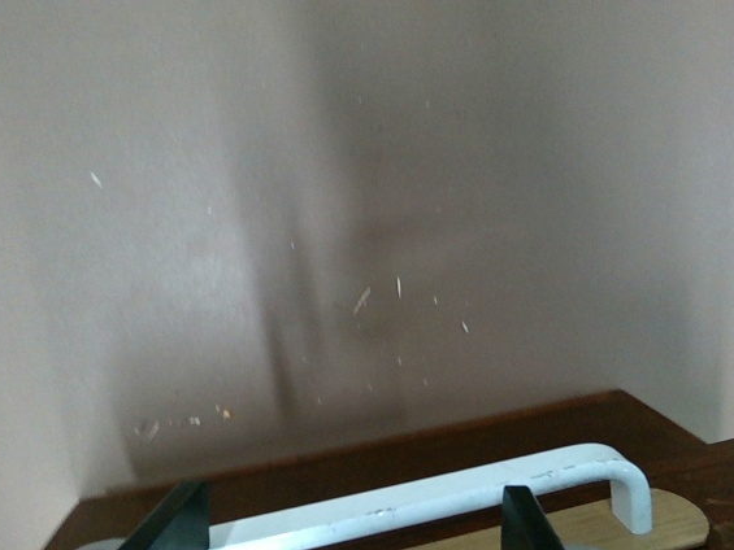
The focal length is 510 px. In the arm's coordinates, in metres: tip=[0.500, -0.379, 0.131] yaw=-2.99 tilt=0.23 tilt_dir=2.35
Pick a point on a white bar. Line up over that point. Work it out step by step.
White bar: pixel (264, 537)
Spot straight below the gripper: (334, 359)
Gap right in the image: about -0.032 m
Gap up in the image: about -0.022 m
Image right, in the arm's axes = (cos(yaw), sin(yaw)) = (cos(-2.99), sin(-2.99)) = (-0.989, -0.151)
Image up, in the arm's axes = (-sin(yaw), cos(yaw)) = (0.151, -0.989)
Move = gap right * image right + gap up * image up = -0.032 * (-0.989, -0.151) + (-0.022) * (0.151, -0.989) = (0.028, 0.027) m
Goal = tip + move = (0.500, -0.379) + (0.028, 0.027) = (0.528, -0.352) m
Length of the move = sqrt(0.028^2 + 0.027^2) = 0.039 m
Lined up before moving (within 0.02 m)? 0.039 >= 0.02, so no
